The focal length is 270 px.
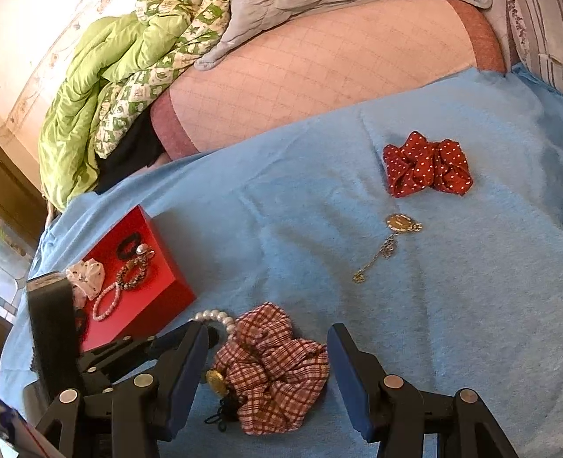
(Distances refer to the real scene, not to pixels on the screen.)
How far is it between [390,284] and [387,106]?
32.2 centimetres

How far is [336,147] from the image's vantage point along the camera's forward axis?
350 mm

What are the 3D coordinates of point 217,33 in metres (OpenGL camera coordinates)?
(-0.117, 0.391, -0.419)

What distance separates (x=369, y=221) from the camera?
243 mm

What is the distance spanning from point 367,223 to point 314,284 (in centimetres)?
7.7

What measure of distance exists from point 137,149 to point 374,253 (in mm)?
631

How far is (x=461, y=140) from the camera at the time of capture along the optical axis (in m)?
0.264

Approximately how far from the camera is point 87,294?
0.322 m

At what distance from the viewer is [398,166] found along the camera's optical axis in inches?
9.68

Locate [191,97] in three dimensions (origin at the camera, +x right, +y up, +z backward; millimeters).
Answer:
(-181, 277, -488)

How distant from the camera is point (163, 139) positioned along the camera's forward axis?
565 millimetres

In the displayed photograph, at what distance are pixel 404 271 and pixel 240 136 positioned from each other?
0.434 m

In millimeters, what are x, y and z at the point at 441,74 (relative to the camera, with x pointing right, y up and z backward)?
(311, 307, -391)

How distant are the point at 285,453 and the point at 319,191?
0.839 ft

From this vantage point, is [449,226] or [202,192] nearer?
[449,226]

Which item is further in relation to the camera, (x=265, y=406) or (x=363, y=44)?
(x=363, y=44)

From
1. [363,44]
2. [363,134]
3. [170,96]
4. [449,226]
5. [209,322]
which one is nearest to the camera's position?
[449,226]

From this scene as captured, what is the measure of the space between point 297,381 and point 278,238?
15.1 centimetres

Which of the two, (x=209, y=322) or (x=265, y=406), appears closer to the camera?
(x=265, y=406)

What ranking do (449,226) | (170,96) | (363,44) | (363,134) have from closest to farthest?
(449,226), (363,134), (363,44), (170,96)

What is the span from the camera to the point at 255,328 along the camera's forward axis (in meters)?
0.186

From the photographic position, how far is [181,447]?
0.500 feet

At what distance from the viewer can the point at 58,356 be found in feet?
0.287
